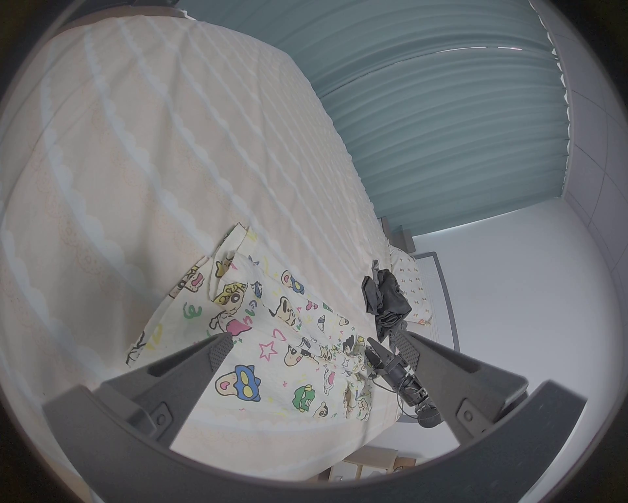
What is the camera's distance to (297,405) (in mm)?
188

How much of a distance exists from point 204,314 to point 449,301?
165.2 centimetres

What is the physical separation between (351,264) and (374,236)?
550 millimetres

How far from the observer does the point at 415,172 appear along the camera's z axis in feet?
4.144

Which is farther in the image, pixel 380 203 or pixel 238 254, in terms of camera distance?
pixel 380 203

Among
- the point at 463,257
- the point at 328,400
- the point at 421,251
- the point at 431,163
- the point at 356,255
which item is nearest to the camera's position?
the point at 328,400

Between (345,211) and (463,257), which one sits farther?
(463,257)

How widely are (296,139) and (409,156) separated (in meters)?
1.229

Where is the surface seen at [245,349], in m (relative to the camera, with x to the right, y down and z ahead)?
(-0.071, 0.103, 0.157)

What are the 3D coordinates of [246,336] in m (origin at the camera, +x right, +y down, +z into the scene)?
(-0.071, 0.091, 0.163)

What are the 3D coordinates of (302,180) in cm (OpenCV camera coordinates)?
(-2.6, -16.8, 38.6)

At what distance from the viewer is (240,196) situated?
0.723 feet

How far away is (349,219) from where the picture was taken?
0.639 m

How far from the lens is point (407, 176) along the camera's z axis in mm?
1314

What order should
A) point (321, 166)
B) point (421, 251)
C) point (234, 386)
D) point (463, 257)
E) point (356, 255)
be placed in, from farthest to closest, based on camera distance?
point (421, 251), point (463, 257), point (356, 255), point (321, 166), point (234, 386)

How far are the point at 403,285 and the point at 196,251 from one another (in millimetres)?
1372

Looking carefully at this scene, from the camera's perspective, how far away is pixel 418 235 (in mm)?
1820

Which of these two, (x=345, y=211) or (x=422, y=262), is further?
(x=422, y=262)

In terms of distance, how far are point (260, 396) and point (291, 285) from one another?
0.154 metres

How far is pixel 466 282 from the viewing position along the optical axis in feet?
3.821

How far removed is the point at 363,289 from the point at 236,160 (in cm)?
52.9

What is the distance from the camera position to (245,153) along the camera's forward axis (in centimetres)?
24.3

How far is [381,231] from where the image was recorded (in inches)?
54.84
